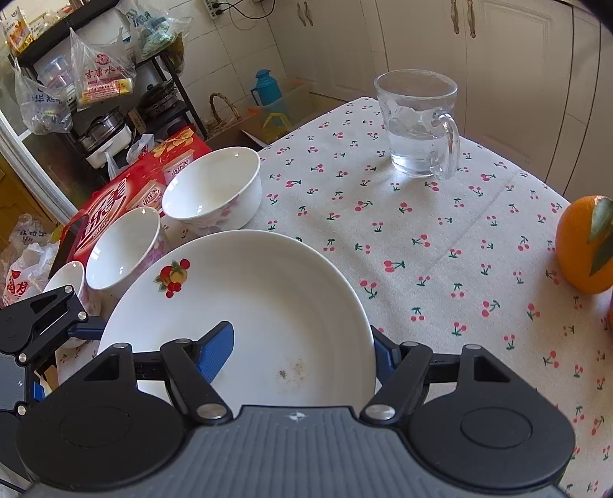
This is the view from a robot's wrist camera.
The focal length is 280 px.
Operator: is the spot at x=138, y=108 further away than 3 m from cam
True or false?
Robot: false
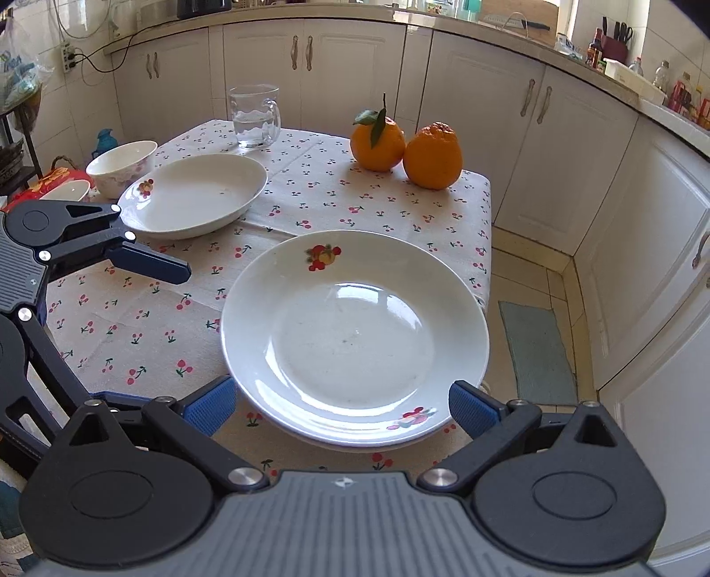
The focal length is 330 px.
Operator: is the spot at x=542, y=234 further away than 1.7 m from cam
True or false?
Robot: false
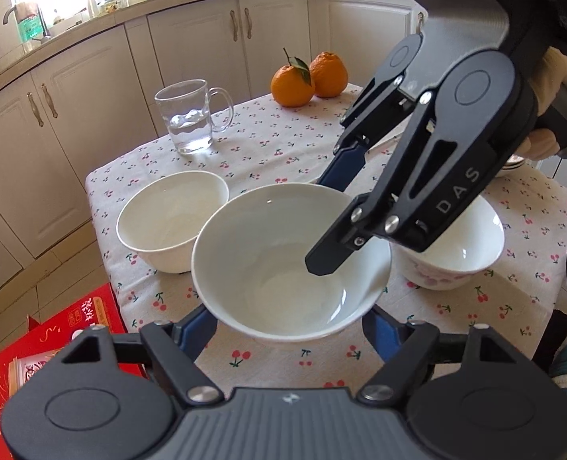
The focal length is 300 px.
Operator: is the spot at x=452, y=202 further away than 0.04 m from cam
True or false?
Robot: true
